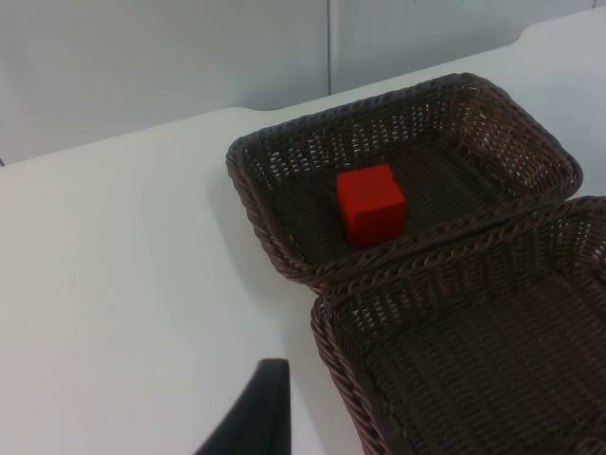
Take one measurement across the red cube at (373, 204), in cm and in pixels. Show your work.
Actual size ≈ 5.7 cm
Edges: (341, 212), (405, 197)
Size in pixels = √((405 − 341)² + (212 − 197)²) = 66 px
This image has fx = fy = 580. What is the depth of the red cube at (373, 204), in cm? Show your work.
Distance from the camera = focal length × actual size / size in pixels = 580 × 5.7 / 66 = 50.1 cm
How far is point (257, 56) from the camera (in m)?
0.676
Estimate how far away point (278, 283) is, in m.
0.538
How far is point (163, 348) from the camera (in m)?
0.500
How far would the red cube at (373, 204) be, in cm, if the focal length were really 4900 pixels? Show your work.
Distance from the camera = focal length × actual size / size in pixels = 4900 × 5.7 / 66 = 423.2 cm
